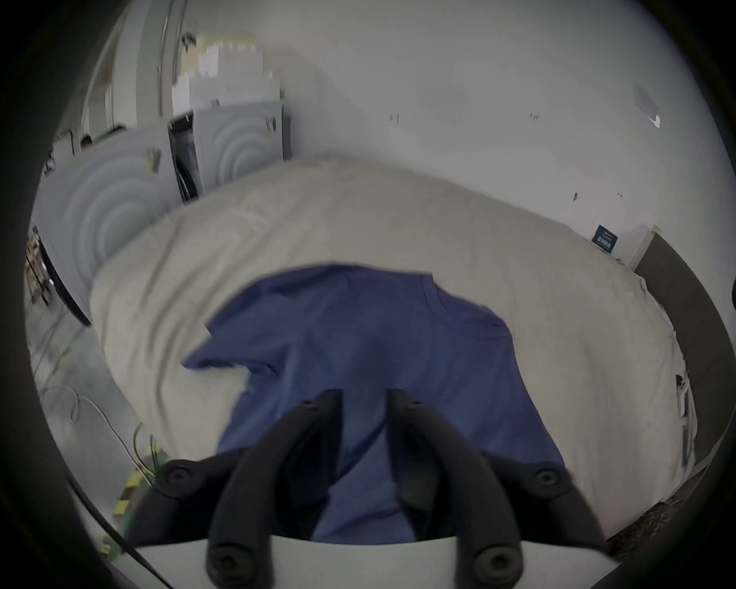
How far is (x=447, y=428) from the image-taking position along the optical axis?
0.071m

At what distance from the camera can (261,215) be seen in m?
0.465

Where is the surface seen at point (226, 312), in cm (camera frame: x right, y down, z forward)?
(-18.5, 2.4, 25.3)

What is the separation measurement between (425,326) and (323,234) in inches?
10.47

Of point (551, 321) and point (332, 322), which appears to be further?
point (551, 321)

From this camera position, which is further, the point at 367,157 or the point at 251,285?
the point at 367,157

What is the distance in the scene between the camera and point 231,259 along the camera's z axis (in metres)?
0.346

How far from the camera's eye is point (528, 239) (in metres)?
0.555

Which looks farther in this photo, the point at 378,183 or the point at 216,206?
the point at 378,183

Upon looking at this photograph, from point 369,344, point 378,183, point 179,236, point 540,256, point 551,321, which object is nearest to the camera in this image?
point 369,344

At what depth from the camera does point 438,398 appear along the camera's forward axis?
21.4 cm

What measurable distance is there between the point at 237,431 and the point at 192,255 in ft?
1.149

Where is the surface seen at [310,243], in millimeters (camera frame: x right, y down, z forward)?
(-105, -94, 397)

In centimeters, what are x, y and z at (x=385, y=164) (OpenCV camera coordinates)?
(9.2, -66.9, 102.3)

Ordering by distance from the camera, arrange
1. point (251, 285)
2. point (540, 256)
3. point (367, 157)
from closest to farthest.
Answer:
point (251, 285), point (540, 256), point (367, 157)

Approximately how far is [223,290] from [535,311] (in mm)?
526

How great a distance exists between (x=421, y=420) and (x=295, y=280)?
10.40 inches

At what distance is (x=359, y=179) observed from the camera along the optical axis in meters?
0.716

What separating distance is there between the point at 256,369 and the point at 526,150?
122.9cm

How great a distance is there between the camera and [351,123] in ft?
3.065

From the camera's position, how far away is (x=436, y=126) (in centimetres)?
81.5

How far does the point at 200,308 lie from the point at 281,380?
177 mm

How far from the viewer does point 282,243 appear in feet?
1.279
